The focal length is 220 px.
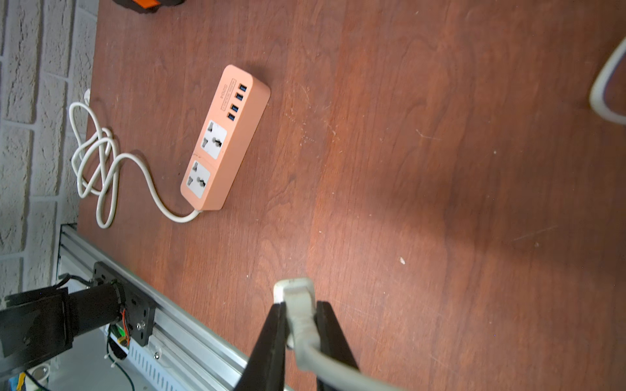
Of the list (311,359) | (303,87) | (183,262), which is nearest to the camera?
(311,359)

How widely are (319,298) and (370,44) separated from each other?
231mm

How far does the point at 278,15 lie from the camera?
9.95 inches

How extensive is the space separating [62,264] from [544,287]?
818mm

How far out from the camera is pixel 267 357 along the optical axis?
0.214 ft

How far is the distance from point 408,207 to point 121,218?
1.542 feet

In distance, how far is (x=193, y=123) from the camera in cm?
31.6

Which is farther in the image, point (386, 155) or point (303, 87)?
point (303, 87)

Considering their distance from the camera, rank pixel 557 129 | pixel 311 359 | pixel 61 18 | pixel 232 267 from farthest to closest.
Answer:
pixel 61 18 → pixel 232 267 → pixel 557 129 → pixel 311 359

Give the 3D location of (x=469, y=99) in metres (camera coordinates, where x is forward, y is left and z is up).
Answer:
(0.166, -0.125, 0.066)

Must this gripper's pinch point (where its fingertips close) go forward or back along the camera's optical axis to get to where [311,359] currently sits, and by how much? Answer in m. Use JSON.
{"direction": "back", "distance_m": 0.029}

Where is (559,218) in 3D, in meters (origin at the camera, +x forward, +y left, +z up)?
(0.144, -0.168, -0.016)

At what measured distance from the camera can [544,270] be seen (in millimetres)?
147

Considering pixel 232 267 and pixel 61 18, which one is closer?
pixel 232 267

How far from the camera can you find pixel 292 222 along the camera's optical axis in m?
0.237

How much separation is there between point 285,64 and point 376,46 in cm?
10.0

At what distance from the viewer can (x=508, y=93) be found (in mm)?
156

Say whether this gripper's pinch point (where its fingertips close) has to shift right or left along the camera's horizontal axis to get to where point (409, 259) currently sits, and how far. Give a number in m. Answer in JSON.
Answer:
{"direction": "right", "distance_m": 0.087}

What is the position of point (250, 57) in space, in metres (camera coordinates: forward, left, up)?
(0.270, 0.066, 0.156)

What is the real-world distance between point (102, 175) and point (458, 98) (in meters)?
0.562

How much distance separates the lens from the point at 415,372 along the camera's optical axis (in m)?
0.182

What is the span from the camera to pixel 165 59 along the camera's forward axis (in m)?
0.349

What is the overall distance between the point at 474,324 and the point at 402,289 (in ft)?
0.170

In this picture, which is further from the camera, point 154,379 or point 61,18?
point 61,18

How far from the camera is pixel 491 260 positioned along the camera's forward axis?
0.523 feet

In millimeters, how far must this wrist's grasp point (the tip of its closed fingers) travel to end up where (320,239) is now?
128

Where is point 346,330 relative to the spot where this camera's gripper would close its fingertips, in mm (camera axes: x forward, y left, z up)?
(113, -39, -71)
